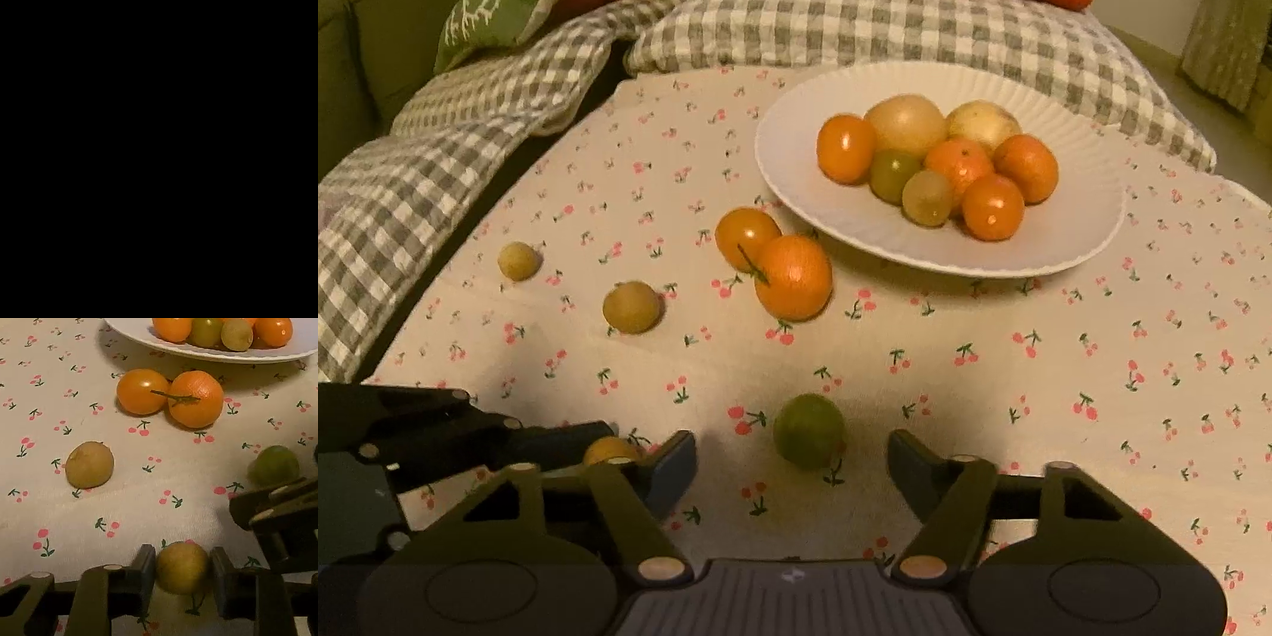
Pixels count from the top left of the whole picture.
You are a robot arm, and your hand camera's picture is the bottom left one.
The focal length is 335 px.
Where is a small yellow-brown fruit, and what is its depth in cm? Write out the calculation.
Location: (183, 566)
Edge pixels: (183, 542), (183, 595)
Apparent size = 595 − 542 = 53 px
Actual size ≈ 2.4 cm
Distance from the camera = focal length × actual size / apparent size = 335 × 2.4 / 53 = 15.2 cm
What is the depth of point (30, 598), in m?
0.08
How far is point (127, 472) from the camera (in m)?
0.20
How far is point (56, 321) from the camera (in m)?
0.32
